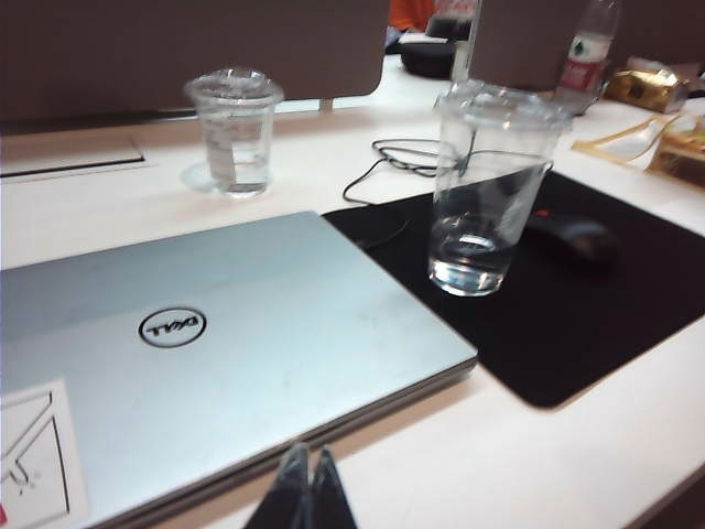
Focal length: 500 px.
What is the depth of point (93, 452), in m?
0.238
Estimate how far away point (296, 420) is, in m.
0.266
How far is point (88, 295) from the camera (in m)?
0.337
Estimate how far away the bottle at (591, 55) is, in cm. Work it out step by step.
Physical size ≈ 6.3 cm
Edge pixels: (570, 48), (605, 60)
Apparent size = √((605 - 570)² + (60 - 48)²) = 37 px
Distance from the camera = focal length × physical size / apparent size = 500 × 6.3 / 37 = 85.1 cm
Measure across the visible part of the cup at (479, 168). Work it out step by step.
Physical size ≈ 15.8 cm
Edge pixels: (431, 280), (513, 90)
Apparent size = √((513 - 431)² + (280 - 90)²) = 207 px
